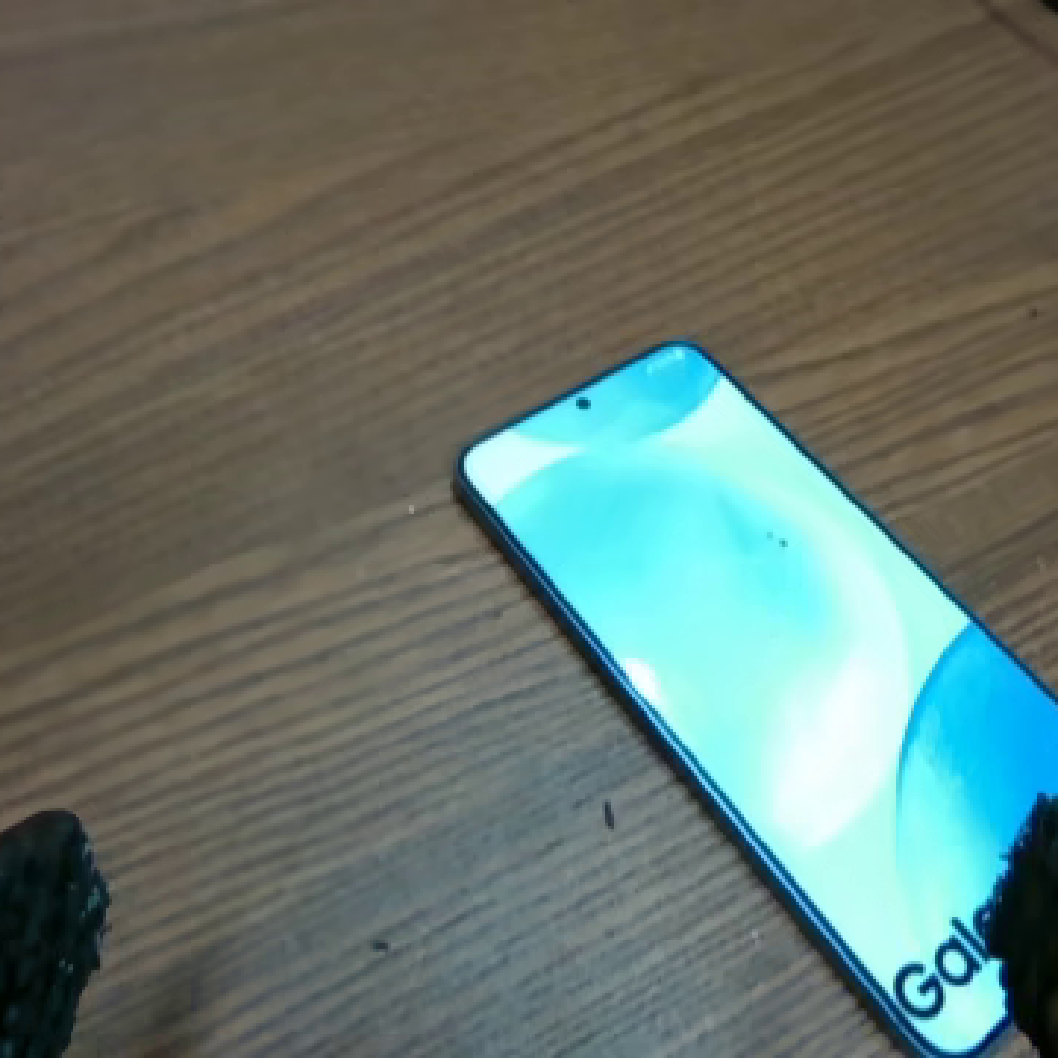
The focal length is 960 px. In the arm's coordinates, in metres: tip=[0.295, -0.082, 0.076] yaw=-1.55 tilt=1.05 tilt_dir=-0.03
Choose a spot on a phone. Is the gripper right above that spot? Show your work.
Phone: at (850, 718)
Going straight down, the gripper lands at: (516, 996)
Gap right in the picture ≈ 0.065 m
Gap up in the picture ≈ 0.052 m
Picture right, in the arm's axes = (cos(yaw), sin(yaw)) = (cos(-1.55), sin(-1.55)) = (0.021, -1.000)
Picture up, in the arm's axes = (-sin(yaw), cos(yaw)) = (1.000, 0.021)
Move = gap right × picture right + gap up × picture up = 0.065 × (0.021, -1.000) + 0.052 × (1.000, 0.021) = (0.053, -0.064) m
Goal = tip + move = (0.295, -0.082) + (0.053, -0.064) = (0.348, -0.146) m
Length of the move = √(0.053² + (-0.064)²) = 0.083 m
Lined up (within 0.02 m)? 0.083 ≥ 0.02, so no
